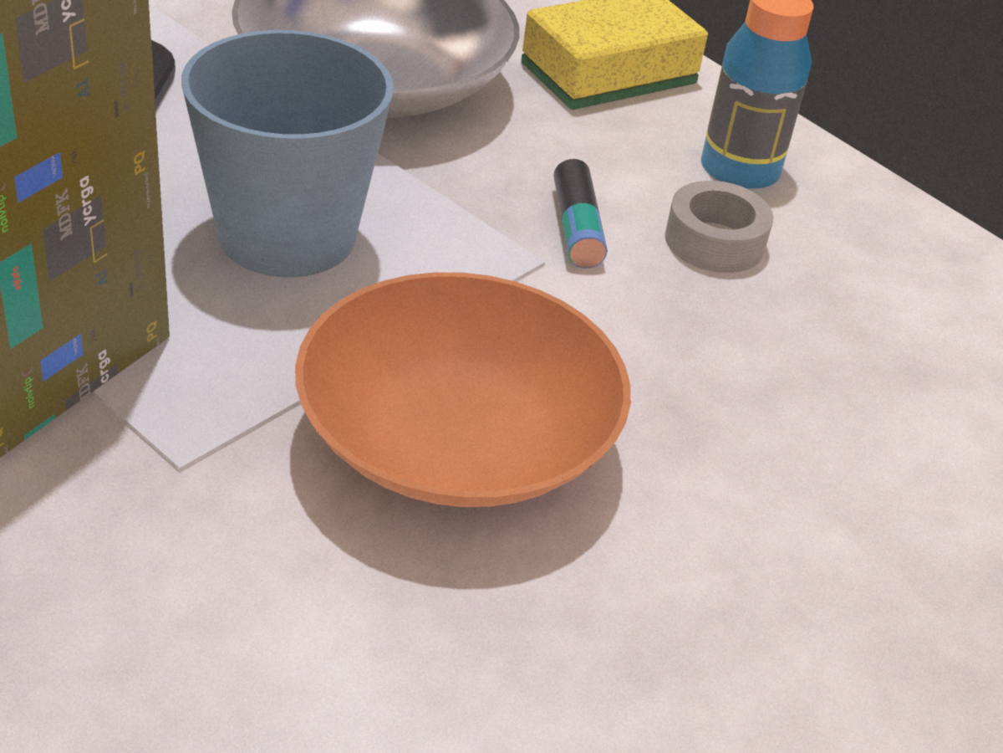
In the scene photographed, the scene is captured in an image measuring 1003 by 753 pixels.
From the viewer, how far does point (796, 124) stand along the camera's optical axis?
0.791m

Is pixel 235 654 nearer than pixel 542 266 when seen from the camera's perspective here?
Yes

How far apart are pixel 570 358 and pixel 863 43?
6.884 feet

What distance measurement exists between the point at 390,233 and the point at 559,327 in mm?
119

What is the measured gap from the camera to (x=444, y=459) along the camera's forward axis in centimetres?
56.0

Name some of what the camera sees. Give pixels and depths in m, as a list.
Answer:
- bowl [462, 387]: 0.592 m
- battery [579, 214]: 0.674 m

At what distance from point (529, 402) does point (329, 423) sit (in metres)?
0.088

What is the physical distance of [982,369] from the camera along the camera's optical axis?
64.7 cm

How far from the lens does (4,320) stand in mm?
510

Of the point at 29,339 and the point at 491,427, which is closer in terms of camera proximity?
the point at 29,339

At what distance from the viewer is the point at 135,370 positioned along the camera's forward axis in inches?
23.07

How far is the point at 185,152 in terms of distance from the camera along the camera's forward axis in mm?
706

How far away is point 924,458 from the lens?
1.962ft

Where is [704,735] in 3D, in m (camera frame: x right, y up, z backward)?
(0.068, -0.120, -0.484)

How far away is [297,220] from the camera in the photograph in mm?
615

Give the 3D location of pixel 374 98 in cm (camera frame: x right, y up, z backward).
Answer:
(-5.5, 12.2, -63.3)

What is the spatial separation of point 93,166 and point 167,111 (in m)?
0.227

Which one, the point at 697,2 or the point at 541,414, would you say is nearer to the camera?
the point at 541,414
